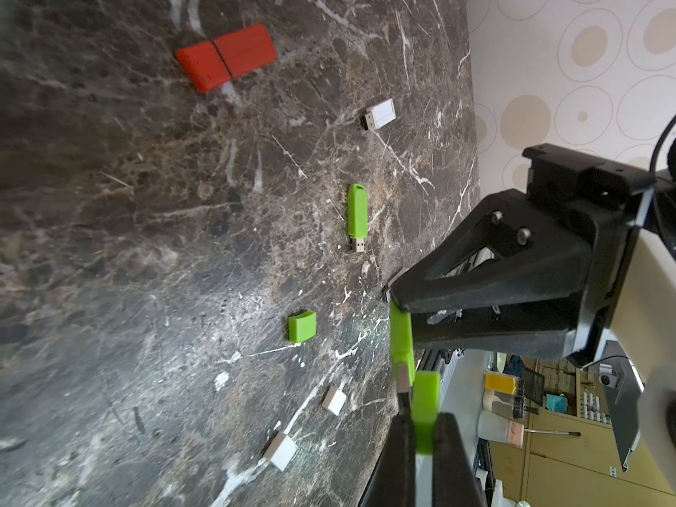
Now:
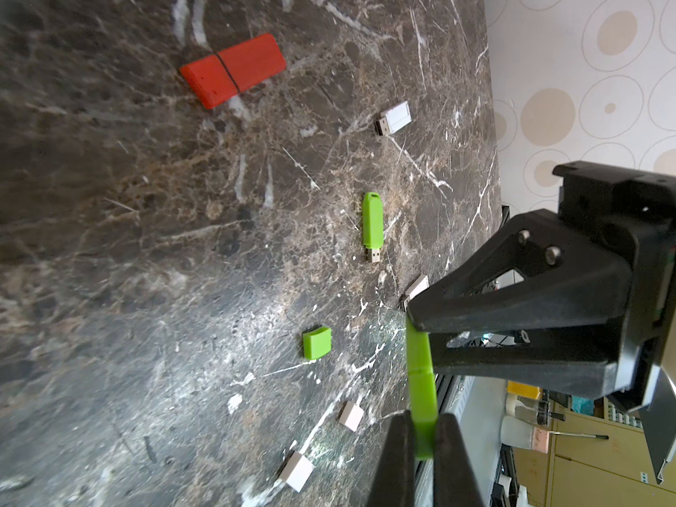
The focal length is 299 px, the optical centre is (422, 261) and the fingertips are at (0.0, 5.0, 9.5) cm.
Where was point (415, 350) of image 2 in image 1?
[398, 332]
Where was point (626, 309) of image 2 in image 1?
[585, 284]
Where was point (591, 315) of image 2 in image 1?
[557, 291]
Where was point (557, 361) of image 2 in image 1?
[526, 331]
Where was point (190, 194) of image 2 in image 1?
[182, 174]
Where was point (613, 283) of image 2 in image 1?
[576, 262]
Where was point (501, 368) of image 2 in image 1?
[478, 340]
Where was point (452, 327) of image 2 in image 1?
[435, 307]
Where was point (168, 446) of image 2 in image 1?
[157, 418]
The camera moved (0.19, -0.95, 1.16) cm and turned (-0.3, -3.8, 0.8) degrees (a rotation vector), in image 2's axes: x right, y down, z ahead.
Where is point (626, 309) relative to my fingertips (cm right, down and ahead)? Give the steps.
In image 1: (585, 284)
Lens distortion: small
With the camera's turn undone = (585, 284) rotated by (0.3, 3.8, -0.8) degrees = (612, 281)
Disparity in y = 281 - 309 = -28 px
Pixels from centre = 281 - 261 = 20 px
Depth = (focal length · move down - pixels from centre · move ahead) / disparity = (299 · (-0.95) - 20 · 1.16) / (-28) = (-284.05 - 23.2) / (-28) = -307.25 / (-28) = 11.0 cm
Right of the camera ≈ 7.5 cm
Down from the camera ≈ 1.6 cm
Offset = (right, down, depth) - fingertips = (7.5, 1.6, 11.0) - (0.0, 5.0, 9.5) = (7.5, -3.4, 1.5) cm
If I closed now, would that point be between the fingertips? no
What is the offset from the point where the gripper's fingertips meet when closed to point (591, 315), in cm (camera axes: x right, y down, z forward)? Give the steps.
In image 1: (557, 291)
Lens distortion: small
With the camera's turn undone = (557, 291) rotated by (0.3, 3.8, -0.8) degrees = (582, 288)
Disparity in y = 288 - 315 = -27 px
Pixels from centre = 288 - 261 = 27 px
Depth = (focal length · move down - pixels from centre · move ahead) / disparity = (299 · (-0.95) - 27 · 1.16) / (-27) = (-284.05 - 31.32) / (-27) = -315.37 / (-27) = 11.7 cm
Right of the camera = (x - centre x) · depth / focal length = (591 - 422) · 11.7 / 299 = 6.6 cm
Down from the camera = (y - centre y) · depth / focal length = (315 - 261) · 11.7 / 299 = 2.1 cm
Offset = (right, down, depth) - fingertips = (6.6, 2.1, 11.7) - (0.0, 5.0, 9.5) = (6.6, -2.9, 2.2) cm
If I closed now, would that point be between the fingertips? no
